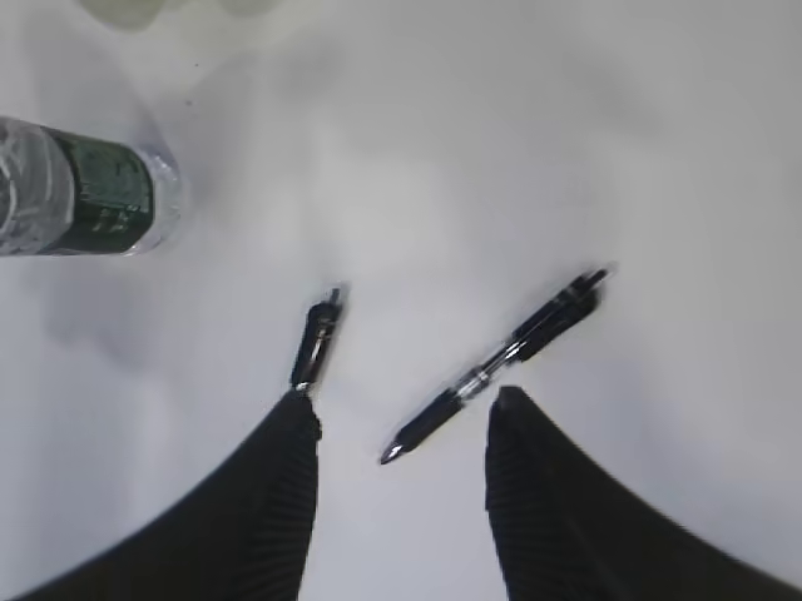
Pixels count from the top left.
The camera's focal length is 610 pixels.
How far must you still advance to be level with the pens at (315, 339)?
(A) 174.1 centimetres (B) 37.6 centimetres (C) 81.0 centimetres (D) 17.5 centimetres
D
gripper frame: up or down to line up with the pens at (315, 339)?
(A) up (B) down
B
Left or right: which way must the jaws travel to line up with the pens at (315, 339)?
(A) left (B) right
A
